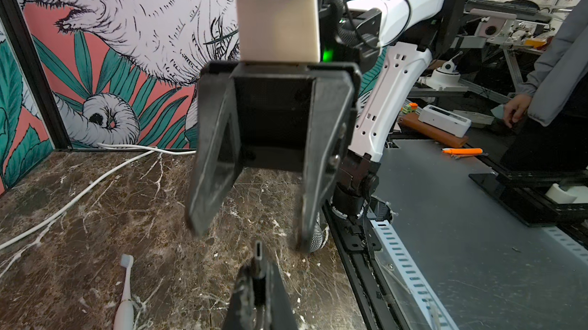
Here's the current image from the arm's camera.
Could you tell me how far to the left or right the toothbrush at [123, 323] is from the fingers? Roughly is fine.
left: 7 inches
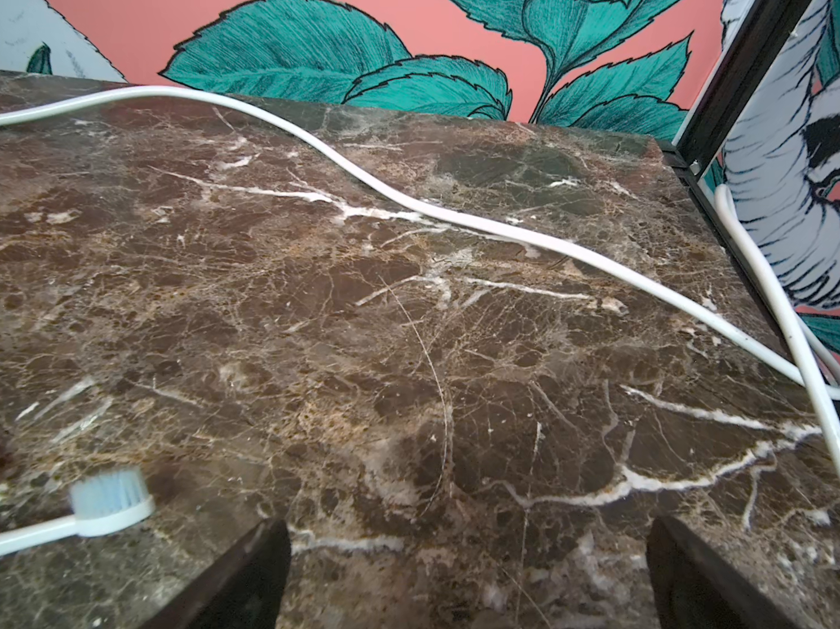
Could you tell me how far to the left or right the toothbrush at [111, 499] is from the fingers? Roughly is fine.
left: 5 inches
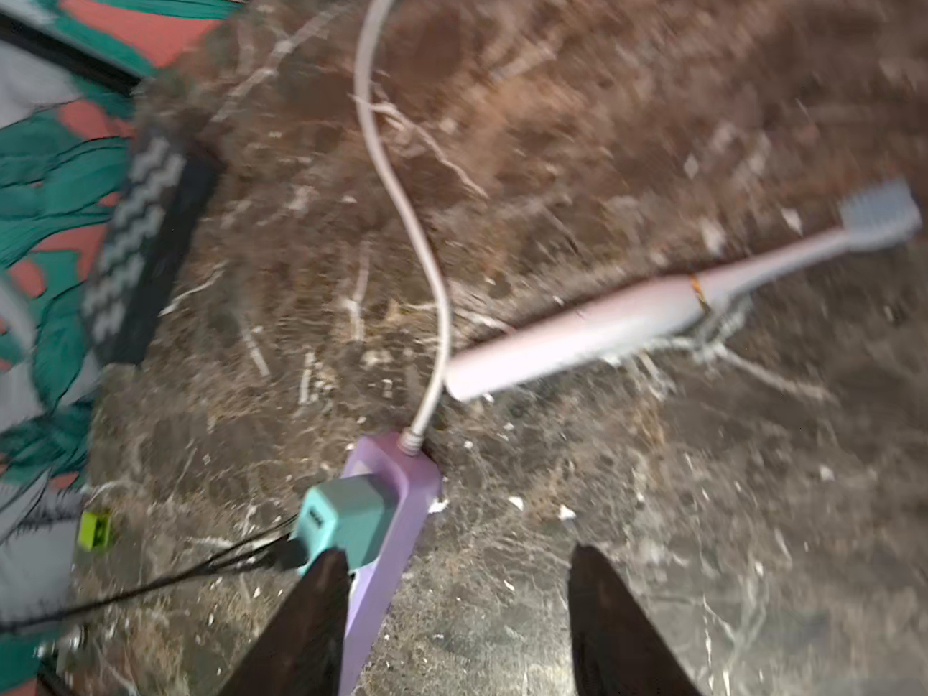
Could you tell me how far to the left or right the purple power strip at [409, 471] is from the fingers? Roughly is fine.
left: 1 inch
